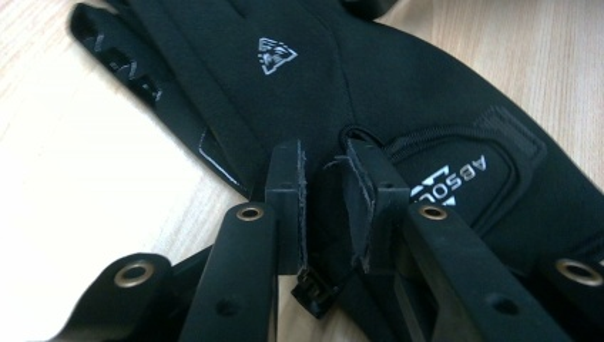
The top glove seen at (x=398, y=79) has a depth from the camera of 11 centimeters.
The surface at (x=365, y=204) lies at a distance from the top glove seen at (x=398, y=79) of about 6 centimeters.
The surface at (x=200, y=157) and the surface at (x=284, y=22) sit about 6 centimeters from each other.
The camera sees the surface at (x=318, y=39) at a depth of 12 centimeters.
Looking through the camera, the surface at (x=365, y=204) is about 8 centimeters away.
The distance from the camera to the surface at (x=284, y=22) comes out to 12 centimeters.
